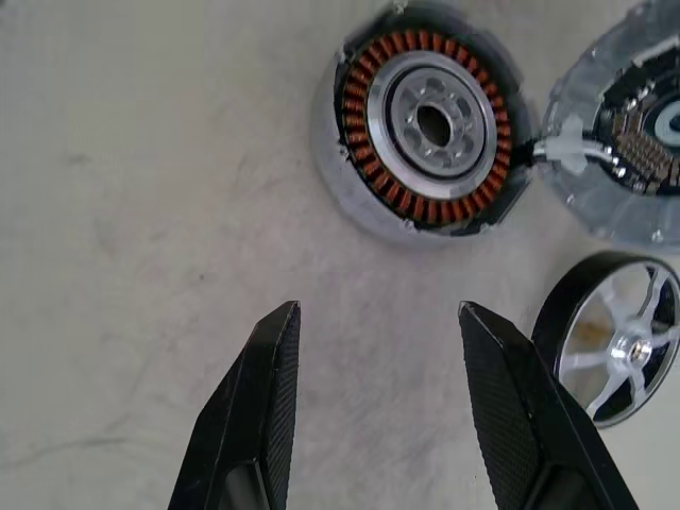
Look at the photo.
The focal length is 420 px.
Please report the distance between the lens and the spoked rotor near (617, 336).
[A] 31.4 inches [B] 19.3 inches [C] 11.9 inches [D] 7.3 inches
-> D
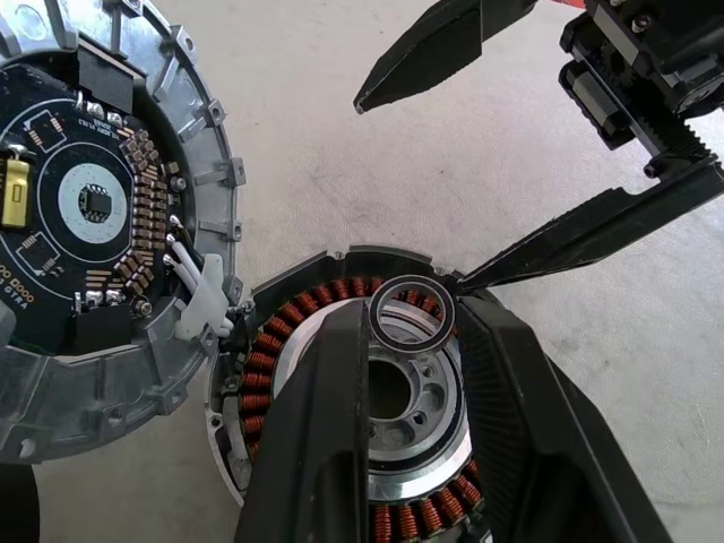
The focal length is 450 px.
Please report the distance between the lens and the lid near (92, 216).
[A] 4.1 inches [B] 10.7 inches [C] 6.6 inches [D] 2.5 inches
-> A
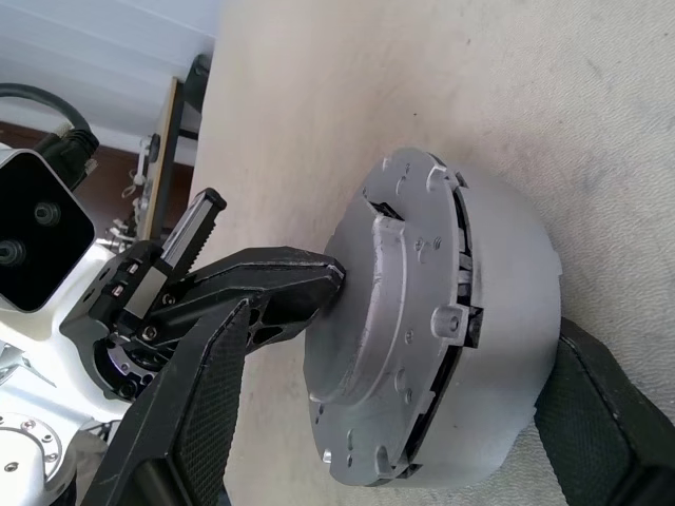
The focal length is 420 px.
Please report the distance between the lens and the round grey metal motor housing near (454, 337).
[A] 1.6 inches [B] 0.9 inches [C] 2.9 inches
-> C
